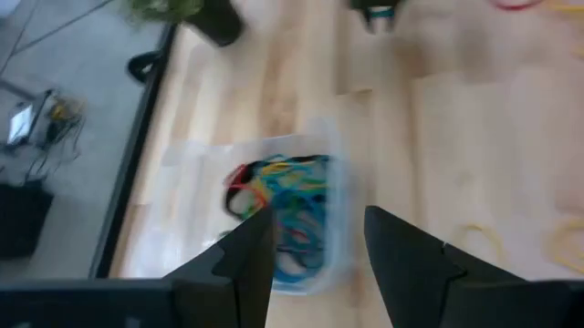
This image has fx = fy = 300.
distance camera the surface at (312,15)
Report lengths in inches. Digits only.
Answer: 15.9
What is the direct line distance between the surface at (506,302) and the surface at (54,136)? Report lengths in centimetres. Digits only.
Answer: 327.0
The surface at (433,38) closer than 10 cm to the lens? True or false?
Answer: False.
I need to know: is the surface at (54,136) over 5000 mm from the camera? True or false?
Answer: False.
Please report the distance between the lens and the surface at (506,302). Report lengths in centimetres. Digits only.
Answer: 4.4
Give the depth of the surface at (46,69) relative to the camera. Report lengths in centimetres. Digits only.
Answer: 307.4
